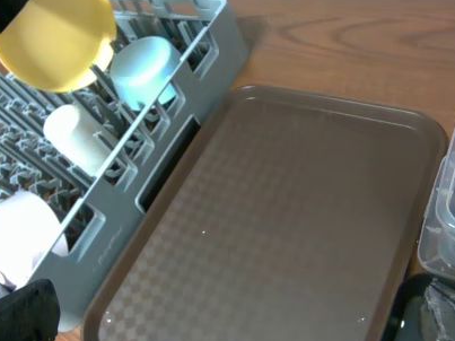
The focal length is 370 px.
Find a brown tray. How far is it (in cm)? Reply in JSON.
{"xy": [245, 295], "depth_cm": 38.8}
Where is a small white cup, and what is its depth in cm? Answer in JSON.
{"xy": [17, 226], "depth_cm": 39.7}
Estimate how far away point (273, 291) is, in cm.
38.1
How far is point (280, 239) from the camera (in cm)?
40.9
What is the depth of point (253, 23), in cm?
63.6
